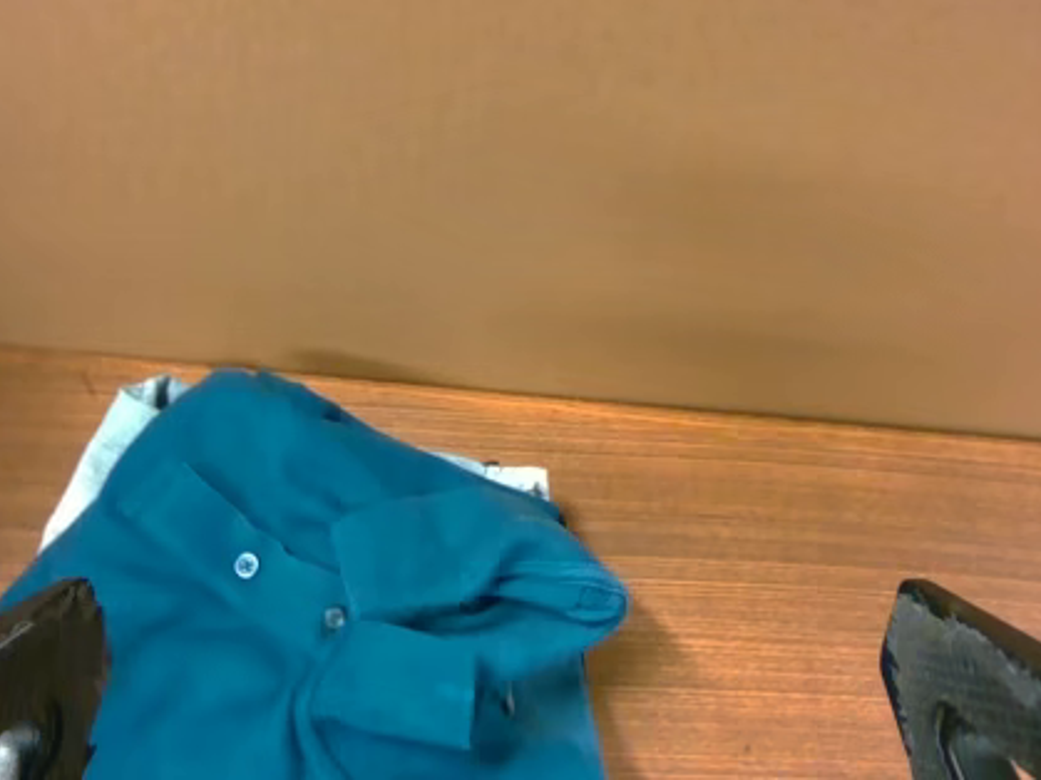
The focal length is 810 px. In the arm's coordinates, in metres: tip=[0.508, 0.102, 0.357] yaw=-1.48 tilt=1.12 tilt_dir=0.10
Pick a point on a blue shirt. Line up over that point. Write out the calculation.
Blue shirt: pixel (359, 602)
Where the gripper would land: below the image
Gap right in the image ≈ -0.061 m
Gap up in the image ≈ 0.088 m
Image right, in the arm's axes = (cos(yaw), sin(yaw)) = (cos(-1.48), sin(-1.48)) = (0.091, -0.996)
Image up, in the arm's axes = (-sin(yaw), cos(yaw)) = (0.996, 0.091)
Move = gap right × image right + gap up × image up = -0.061 × (0.091, -0.996) + 0.088 × (0.996, 0.091) = (0.082, 0.069) m
Target = tip + move = (0.508, 0.102) + (0.082, 0.069) = (0.590, 0.171) m
Distance to move = √(0.082² + 0.069²) = 0.107 m
Lined up to begin with (within 0.02 m)? 0.107 ≥ 0.02, so no
